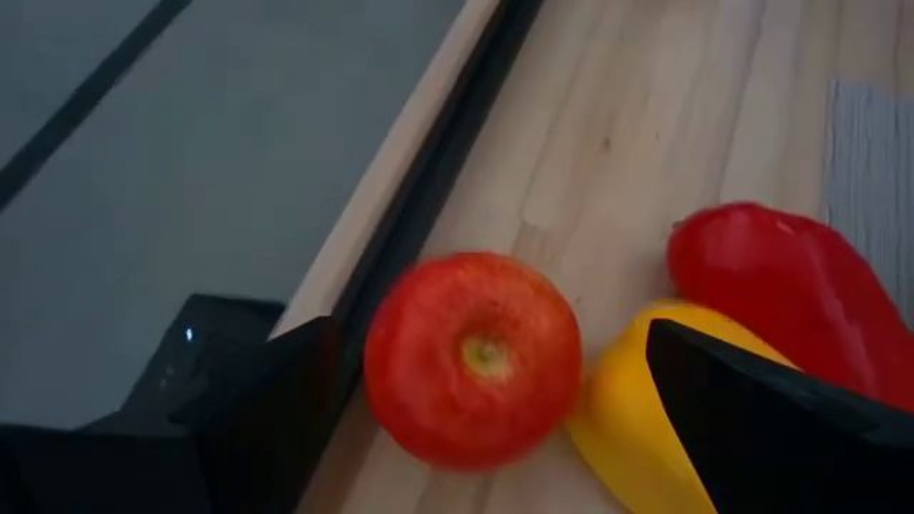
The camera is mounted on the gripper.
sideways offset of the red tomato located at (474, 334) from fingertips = left 0.6 centimeters
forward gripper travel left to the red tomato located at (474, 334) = 2.1 centimeters
